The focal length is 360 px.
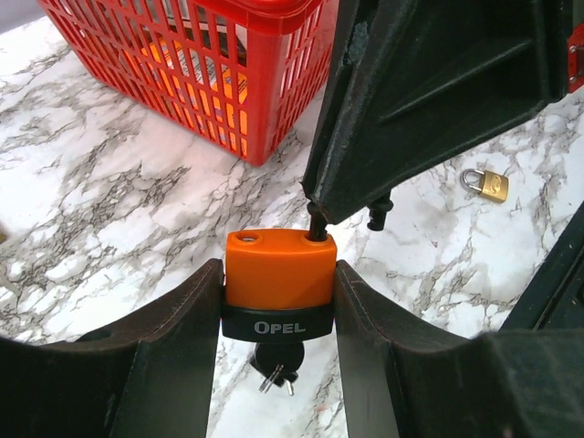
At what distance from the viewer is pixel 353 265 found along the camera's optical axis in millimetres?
395

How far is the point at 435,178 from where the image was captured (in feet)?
1.49

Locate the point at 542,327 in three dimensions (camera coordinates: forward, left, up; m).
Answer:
(0.389, -0.273, -0.114)

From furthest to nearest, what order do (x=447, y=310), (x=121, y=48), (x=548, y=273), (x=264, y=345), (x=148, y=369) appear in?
(x=548, y=273) → (x=447, y=310) → (x=121, y=48) → (x=264, y=345) → (x=148, y=369)

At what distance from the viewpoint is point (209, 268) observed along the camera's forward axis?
0.436 ft

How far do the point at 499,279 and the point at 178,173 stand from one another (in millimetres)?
391

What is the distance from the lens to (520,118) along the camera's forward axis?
0.11 meters

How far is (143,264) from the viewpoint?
0.37 meters

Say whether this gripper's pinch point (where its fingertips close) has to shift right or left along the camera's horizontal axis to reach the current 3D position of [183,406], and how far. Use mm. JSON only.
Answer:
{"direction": "left", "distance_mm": 22}

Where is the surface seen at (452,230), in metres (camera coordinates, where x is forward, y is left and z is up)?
(0.426, -0.189, -0.008)

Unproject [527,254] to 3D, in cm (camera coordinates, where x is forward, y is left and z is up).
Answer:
(42.3, -27.9, -3.7)

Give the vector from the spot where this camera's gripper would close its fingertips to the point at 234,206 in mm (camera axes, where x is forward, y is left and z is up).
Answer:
(259, 61, 38)

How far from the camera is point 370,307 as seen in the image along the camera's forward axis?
93 mm

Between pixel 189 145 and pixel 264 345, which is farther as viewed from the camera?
pixel 189 145

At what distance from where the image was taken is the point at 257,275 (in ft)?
0.43

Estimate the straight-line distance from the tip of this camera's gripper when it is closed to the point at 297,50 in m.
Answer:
0.21

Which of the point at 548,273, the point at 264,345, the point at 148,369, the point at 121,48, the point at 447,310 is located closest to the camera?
the point at 148,369

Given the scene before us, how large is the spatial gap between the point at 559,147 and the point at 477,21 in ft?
1.67

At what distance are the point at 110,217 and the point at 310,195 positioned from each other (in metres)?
0.33

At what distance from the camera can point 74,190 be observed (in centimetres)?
39.6

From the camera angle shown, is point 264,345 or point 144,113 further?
point 144,113

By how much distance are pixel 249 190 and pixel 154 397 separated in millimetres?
355

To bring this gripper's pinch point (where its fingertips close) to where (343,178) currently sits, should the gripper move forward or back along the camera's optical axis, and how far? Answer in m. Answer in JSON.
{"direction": "back", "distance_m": 0.034}

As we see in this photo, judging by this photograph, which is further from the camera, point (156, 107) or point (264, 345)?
point (156, 107)

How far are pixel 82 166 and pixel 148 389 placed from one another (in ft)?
1.35

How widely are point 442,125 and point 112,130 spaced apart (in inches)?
16.63

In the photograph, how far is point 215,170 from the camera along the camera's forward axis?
42.5 centimetres
